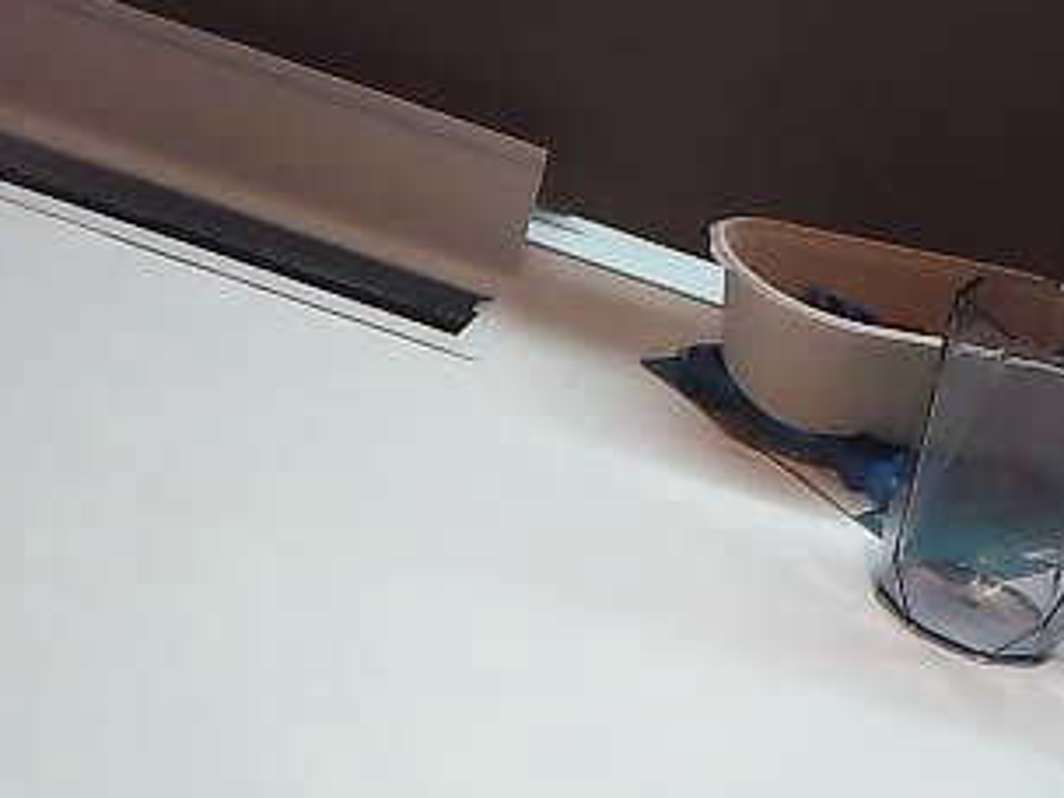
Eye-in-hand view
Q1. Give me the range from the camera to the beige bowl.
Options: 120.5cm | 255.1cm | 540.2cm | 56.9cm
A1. 56.9cm

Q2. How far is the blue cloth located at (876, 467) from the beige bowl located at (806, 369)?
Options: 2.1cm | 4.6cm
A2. 4.6cm

